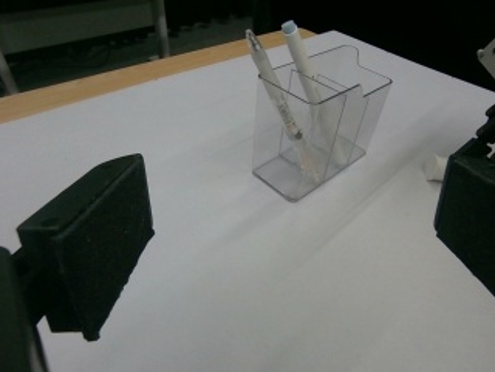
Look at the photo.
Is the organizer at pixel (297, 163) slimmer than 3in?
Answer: nope
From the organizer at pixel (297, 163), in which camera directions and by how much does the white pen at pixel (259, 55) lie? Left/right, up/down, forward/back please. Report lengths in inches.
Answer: left by 1.2in, up by 3.2in, back by 1.0in
